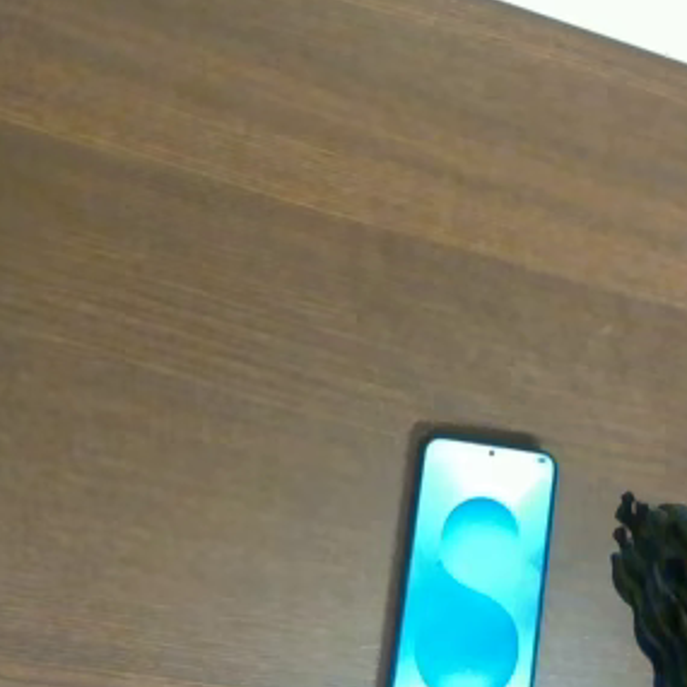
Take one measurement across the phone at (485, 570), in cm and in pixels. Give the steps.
Physical size ≈ 7.6 cm
Edges: (404, 562), (543, 577)
Size in the image = √((543 − 404)² + (577 − 562)²) = 140 px
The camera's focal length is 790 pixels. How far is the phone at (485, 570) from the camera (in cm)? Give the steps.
Distance from the camera = focal length × physical size ÷ size in the image = 790 × 7.6 ÷ 140 = 42.9 cm
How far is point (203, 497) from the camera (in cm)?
39.1
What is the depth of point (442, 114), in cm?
44.2
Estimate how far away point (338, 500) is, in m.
0.404
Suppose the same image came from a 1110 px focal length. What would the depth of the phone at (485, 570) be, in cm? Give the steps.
Distance from the camera = focal length × physical size ÷ size in the image = 1110 × 7.6 ÷ 140 = 60.3 cm
